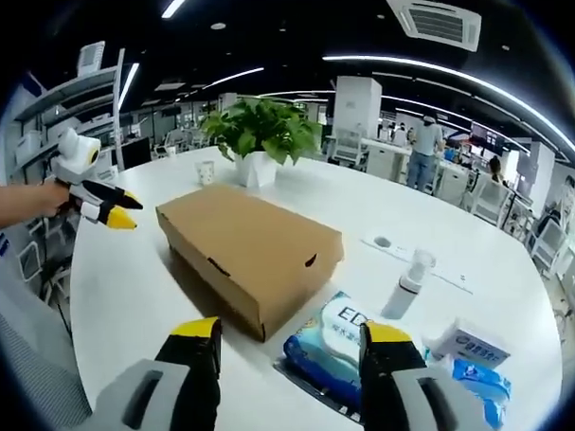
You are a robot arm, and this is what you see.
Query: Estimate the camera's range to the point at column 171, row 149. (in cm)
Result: 131.6 cm
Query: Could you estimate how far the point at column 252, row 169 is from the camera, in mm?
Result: 633 mm
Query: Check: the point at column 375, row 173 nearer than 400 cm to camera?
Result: Yes
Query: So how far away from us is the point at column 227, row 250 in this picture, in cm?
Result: 21.7 cm
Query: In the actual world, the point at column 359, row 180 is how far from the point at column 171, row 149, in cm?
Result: 135.8 cm
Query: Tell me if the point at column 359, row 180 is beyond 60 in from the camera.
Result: No
